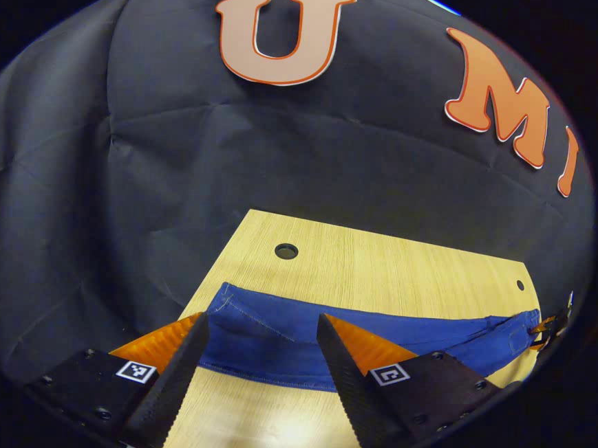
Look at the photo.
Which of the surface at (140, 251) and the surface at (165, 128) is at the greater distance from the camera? the surface at (140, 251)
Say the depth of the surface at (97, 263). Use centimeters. ~41.2 cm
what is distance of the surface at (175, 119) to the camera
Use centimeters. ~36.0 cm
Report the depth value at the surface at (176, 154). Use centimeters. ~41.1 cm
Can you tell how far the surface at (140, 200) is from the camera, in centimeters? ~45.3 cm
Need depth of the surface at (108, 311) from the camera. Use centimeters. ~44.8 cm
